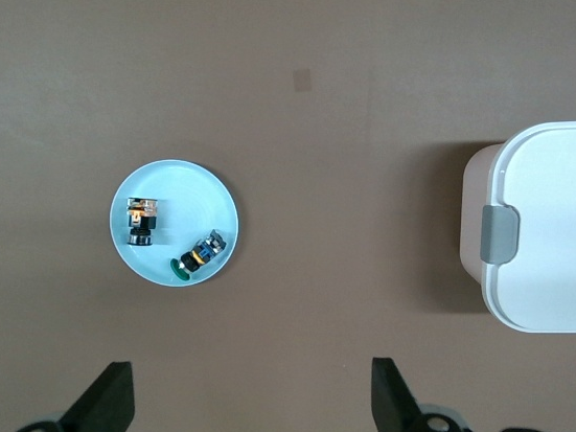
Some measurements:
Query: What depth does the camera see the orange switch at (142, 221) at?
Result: That's 56.1 centimetres.
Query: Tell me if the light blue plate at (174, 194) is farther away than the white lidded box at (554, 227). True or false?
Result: True
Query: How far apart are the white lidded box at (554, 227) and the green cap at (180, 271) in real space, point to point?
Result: Looks like 47.2 centimetres.
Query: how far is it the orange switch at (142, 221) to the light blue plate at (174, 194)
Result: 6.1 centimetres or so.
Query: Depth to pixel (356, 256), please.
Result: The depth is 60.7 centimetres.
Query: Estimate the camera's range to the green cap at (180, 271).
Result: 58.3 centimetres or so.
